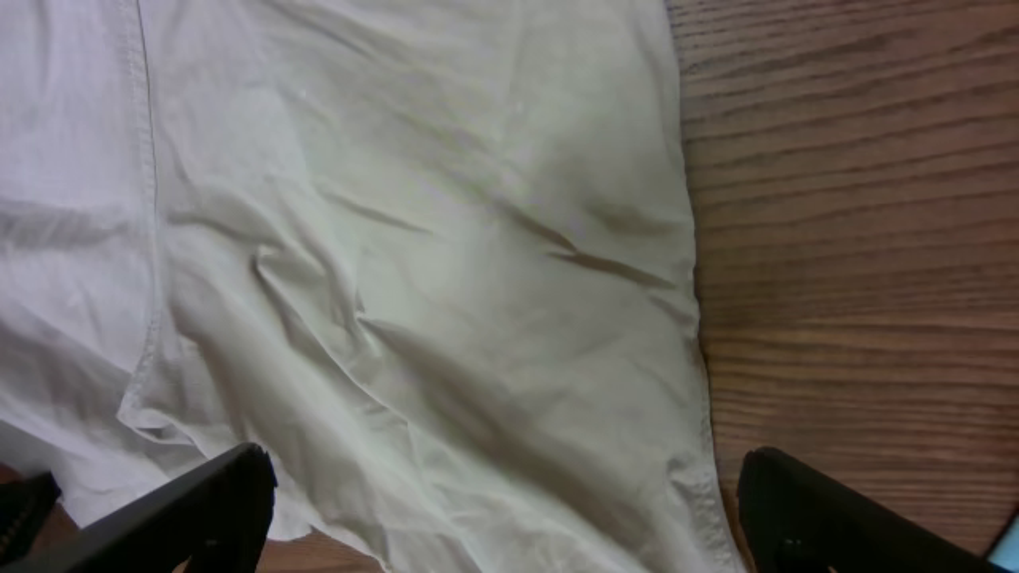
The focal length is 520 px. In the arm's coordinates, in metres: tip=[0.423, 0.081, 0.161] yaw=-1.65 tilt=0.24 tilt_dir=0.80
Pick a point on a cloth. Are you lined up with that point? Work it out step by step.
Cloth: pixel (347, 223)
Spot straight below the gripper: (569, 262)
Gap right in the image ~ -0.118 m
Gap up in the image ~ 0.015 m
Image right, in the arm's axes = (cos(yaw), sin(yaw)) = (cos(-1.65), sin(-1.65)) = (-0.079, -0.997)
Image up, in the arm's axes = (-sin(yaw), cos(yaw)) = (0.997, -0.079)
Move = gap right * image right + gap up * image up = -0.118 * (-0.079, -0.997) + 0.015 * (0.997, -0.079) = (0.024, 0.116) m
Goal = tip + move = (0.423, 0.081) + (0.024, 0.116) = (0.447, 0.197) m
Length of the move = sqrt(0.024**2 + 0.116**2) = 0.118 m
Lined up (within 0.02 m)? 0.118 >= 0.02, so no
